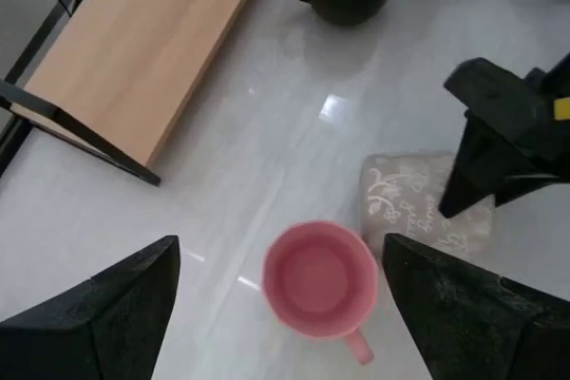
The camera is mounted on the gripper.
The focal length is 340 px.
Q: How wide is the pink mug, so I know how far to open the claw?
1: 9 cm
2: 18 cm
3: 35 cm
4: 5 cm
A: 1
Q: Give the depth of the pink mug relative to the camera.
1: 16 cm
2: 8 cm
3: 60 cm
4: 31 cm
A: 4
